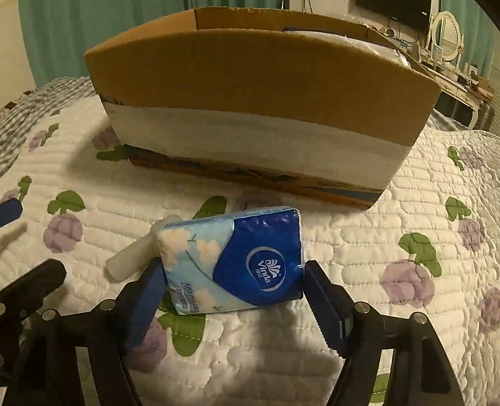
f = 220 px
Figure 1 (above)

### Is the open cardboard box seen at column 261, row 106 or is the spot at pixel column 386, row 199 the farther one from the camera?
the spot at pixel column 386, row 199

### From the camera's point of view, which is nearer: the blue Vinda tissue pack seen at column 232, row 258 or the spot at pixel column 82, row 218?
the blue Vinda tissue pack seen at column 232, row 258

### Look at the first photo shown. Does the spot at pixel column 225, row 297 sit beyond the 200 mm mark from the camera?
no

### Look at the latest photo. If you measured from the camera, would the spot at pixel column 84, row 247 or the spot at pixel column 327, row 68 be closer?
the spot at pixel column 327, row 68

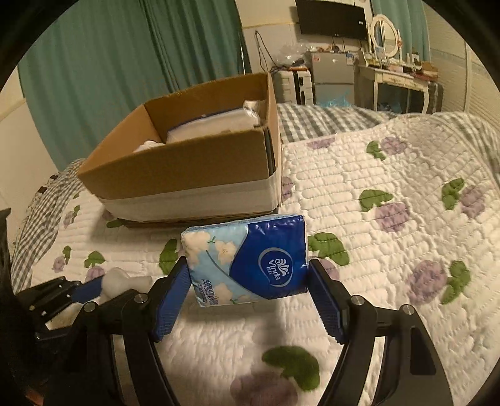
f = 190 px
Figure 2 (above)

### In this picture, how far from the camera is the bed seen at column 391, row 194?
~183 mm

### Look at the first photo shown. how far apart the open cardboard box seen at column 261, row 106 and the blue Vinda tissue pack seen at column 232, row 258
~74 mm

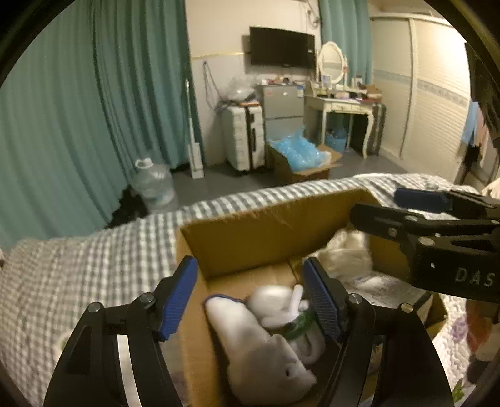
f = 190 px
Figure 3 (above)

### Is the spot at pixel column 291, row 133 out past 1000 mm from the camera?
yes

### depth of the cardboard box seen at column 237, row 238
~197 mm

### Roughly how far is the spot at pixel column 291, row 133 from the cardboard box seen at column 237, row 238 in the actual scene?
~1648 mm

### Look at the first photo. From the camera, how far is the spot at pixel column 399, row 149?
~101 mm

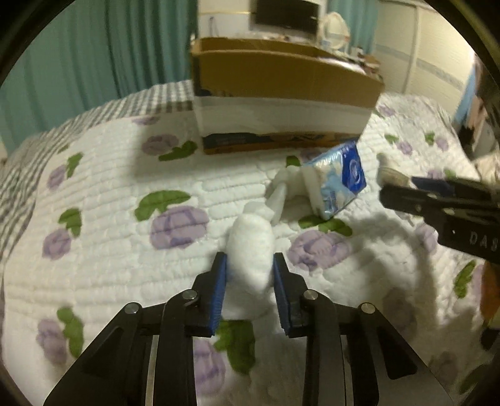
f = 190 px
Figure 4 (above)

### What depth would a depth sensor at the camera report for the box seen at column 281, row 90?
~154 mm

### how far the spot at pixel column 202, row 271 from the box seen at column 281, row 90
~169 mm

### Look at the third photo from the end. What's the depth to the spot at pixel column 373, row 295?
~127 mm

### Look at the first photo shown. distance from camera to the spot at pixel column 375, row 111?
~88 mm

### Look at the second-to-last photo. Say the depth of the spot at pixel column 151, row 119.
~1601 mm

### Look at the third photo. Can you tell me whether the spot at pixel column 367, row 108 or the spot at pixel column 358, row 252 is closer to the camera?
the spot at pixel column 358, row 252

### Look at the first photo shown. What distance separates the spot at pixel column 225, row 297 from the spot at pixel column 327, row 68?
~116 mm

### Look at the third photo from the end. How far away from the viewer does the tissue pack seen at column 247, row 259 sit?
~95 mm

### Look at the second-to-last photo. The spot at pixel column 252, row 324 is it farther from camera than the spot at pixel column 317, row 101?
no

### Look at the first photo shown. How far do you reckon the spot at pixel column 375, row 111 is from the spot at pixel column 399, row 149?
~31 mm

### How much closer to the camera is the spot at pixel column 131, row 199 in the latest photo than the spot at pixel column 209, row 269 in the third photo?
56 mm

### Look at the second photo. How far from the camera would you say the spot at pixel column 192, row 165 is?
~133 mm

